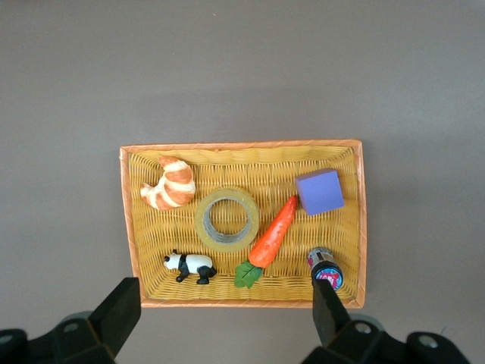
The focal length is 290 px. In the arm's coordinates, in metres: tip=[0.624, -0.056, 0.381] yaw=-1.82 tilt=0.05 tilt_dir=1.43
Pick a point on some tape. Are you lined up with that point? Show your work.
Tape: pixel (226, 220)
Where the gripper would land: (250, 201)
Error right in the picture ≈ -0.047 m
Error up in the picture ≈ -0.039 m
Picture right, in the arm's axes = (cos(yaw), sin(yaw)) = (cos(-1.82), sin(-1.82)) = (-0.247, -0.969)
Picture up, in the arm's axes = (-sin(yaw), cos(yaw)) = (0.969, -0.247)
Move = error right × picture right + error up × picture up = -0.047 × (-0.247, -0.969) + (-0.039) × (0.969, -0.247) = (-0.026, 0.055) m
Target = tip + move = (0.624, -0.056) + (-0.026, 0.055) = (0.598, -0.001) m
Length of the move = √((-0.026)² + 0.055²) = 0.061 m
Lined up (within 0.02 m)? 0.061 ≥ 0.02, so no
